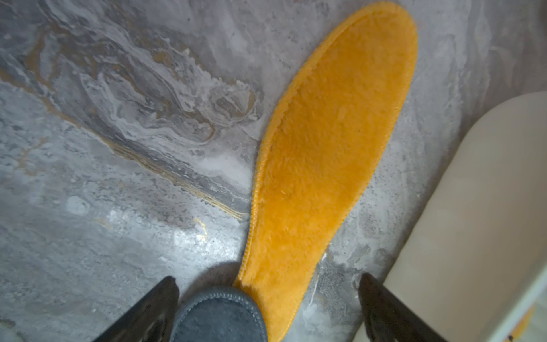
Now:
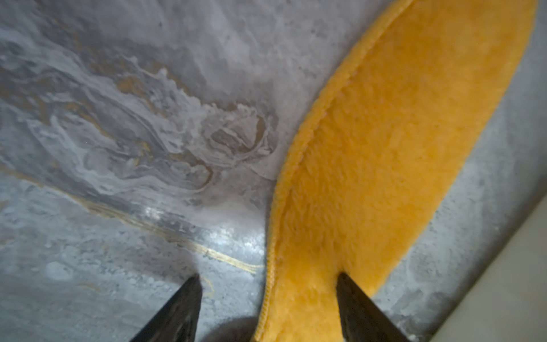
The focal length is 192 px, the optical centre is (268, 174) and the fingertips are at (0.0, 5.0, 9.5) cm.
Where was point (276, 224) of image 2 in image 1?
[259, 174]
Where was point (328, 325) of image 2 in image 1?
[297, 263]
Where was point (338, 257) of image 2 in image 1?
[306, 203]
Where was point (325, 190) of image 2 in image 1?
[295, 147]
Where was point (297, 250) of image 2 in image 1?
[275, 194]
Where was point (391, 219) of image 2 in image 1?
[342, 175]
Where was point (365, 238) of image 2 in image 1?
[324, 189]
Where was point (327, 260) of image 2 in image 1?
[297, 205]
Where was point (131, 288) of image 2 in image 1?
[137, 227]
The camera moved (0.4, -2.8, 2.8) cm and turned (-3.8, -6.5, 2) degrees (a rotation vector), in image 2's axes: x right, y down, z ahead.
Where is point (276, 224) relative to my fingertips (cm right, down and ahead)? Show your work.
In image 1: (259, 174)
Lens distortion: small
With the camera's turn undone = (259, 174) rotated by (3.8, 6.5, -2) degrees = (281, 161)
Disparity in y = 161 - 224 = -63 px
Pixels from centre = 161 - 174 = -13 px
Depth = (focal length · move down - pixels from centre · move ahead) / disparity = (192 · (-2.8) - (-13) · 2.8) / (-63) = (-537.6 - (-36.4)) / (-63) = -501.2 / (-63) = 8.0 cm
Right of the camera ≈ 0.3 cm
Down from the camera ≈ 1.9 cm
From the fingertips = (right, down, depth) - fingertips = (0.3, 1.9, 8.0) - (0.0, 5.0, 9.5) = (0.3, -3.1, -1.5) cm
If I closed now, would that point be between the fingertips? no
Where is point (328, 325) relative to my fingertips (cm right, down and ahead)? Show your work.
In image 1: (297, 263)
Lens distortion: small
With the camera's turn undone = (297, 263) rotated by (3.8, 6.5, -2) degrees = (322, 248)
Disparity in y = 248 - 325 = -77 px
Pixels from centre = 248 - 174 = 74 px
Depth = (focal length · move down - pixels from centre · move ahead) / disparity = (192 · (-2.8) - 74 · 2.8) / (-77) = (-537.6 - 207.2) / (-77) = -744.8 / (-77) = 9.7 cm
Right of the camera ≈ 3.0 cm
Down from the camera ≈ 7.1 cm
From the fingertips = (right, down, depth) - fingertips = (3.0, 7.1, 9.7) - (0.0, 5.0, 9.5) = (3.0, 2.1, 0.2) cm
If I closed now, would that point be between the fingertips? no
